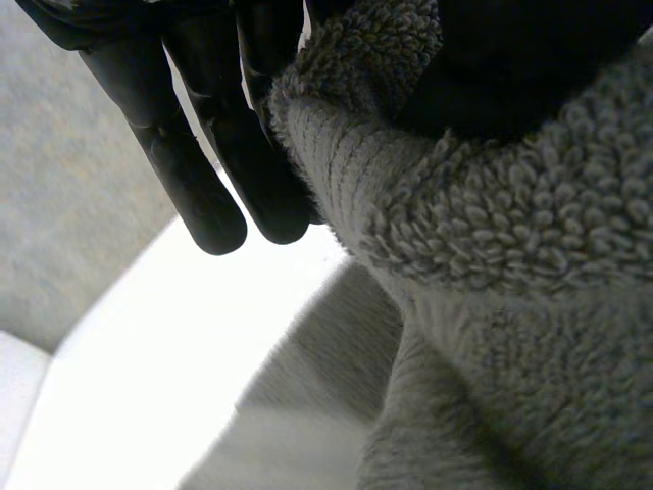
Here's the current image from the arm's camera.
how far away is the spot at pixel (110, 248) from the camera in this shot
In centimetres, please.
63.3
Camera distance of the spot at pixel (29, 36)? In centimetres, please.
52.1
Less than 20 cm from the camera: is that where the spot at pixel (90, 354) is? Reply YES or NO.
NO
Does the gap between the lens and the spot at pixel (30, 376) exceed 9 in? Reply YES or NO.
YES
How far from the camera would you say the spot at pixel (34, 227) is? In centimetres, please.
58.1
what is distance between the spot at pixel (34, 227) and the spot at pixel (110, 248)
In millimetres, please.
104
